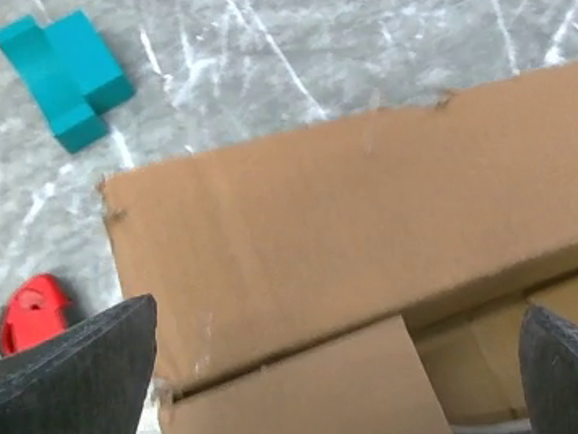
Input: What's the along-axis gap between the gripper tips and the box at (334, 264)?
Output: 6.5 centimeters
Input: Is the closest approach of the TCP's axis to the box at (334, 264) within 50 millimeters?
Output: No
